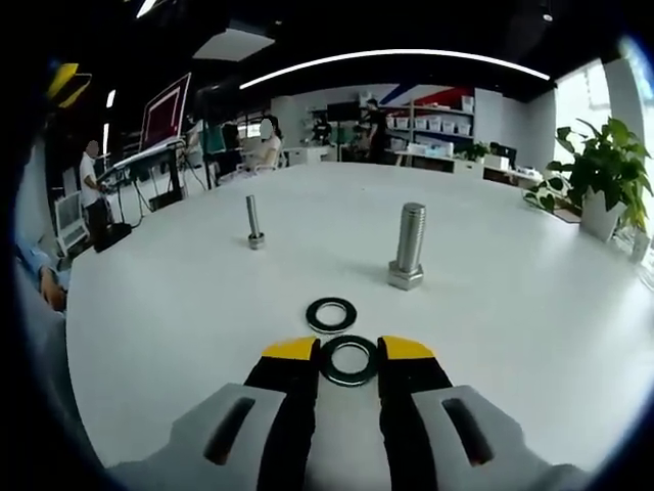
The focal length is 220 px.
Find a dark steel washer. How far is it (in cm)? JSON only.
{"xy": [319, 326], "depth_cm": 12.6}
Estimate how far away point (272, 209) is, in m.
0.356
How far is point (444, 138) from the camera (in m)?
3.505
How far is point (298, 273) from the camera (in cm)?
18.4
